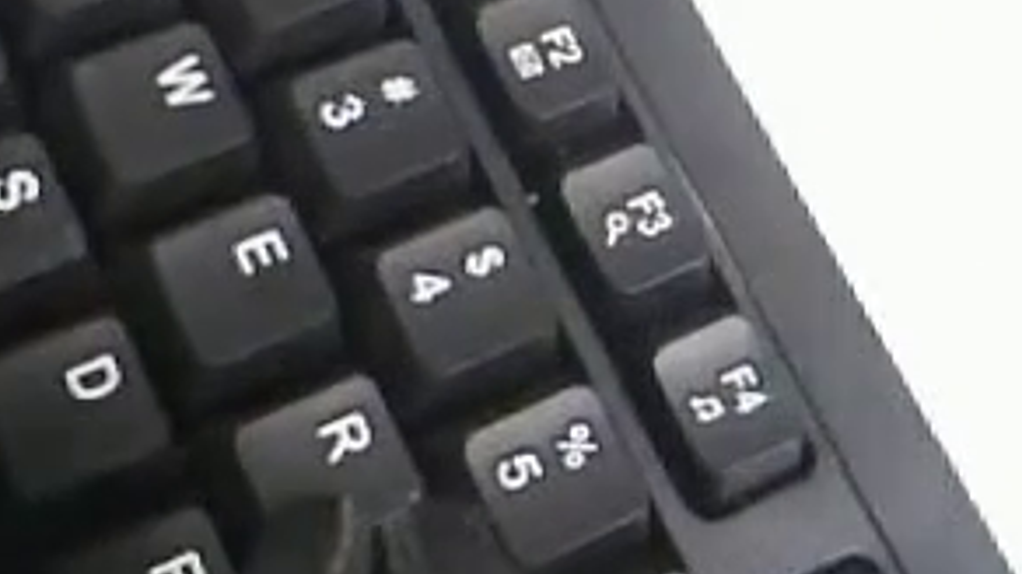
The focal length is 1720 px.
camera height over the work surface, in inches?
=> about 6.8 in
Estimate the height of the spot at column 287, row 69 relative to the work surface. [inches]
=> about 0.8 in
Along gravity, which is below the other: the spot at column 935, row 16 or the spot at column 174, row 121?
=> the spot at column 935, row 16
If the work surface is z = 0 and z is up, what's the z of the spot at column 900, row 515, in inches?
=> about 0.9 in
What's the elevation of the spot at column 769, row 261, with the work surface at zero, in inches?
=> about 0.8 in
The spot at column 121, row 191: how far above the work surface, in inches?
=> about 0.8 in
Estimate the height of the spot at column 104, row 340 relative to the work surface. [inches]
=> about 0.8 in
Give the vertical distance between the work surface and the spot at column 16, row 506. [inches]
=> about 0.8 in
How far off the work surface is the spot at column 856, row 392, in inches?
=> about 0.9 in
